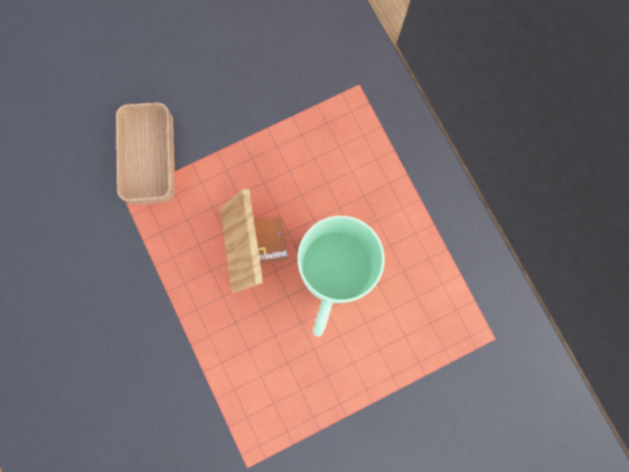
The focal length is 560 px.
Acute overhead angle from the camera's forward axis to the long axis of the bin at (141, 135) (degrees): 8
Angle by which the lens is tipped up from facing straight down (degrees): 9
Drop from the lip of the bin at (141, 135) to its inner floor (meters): 0.019
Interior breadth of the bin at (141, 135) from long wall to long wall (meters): 0.055
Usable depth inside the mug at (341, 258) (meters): 0.081
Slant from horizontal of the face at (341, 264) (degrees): 0
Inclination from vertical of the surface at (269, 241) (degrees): 90
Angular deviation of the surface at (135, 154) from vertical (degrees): 90
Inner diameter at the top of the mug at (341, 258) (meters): 0.080
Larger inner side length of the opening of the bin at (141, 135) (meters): 0.107
